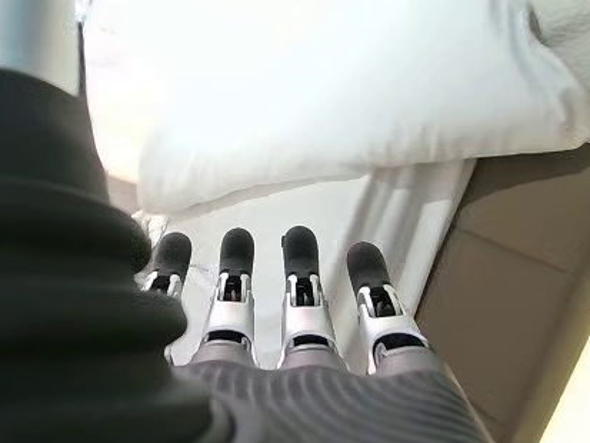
How far does the point at (x=499, y=329) lie from the point of view of this shot?

Measured from the camera, the point at (x=499, y=329) is 59.5 centimeters away.

Report the depth value at the point at (x=380, y=173).

From the viewpoint of this photo, the point at (x=380, y=173) is 63.7 centimeters away.

Find the depth of the point at (x=376, y=89).

Along the camera's viewing axis, the point at (x=376, y=89) is 61.6 centimeters out.

Depth of the point at (x=297, y=197) from the viewer?

The distance from the camera to the point at (x=297, y=197) is 75.1 centimeters.

depth from camera for the point at (x=309, y=166)

In camera coordinates, the point at (x=309, y=166) has a depth of 70.5 centimeters.

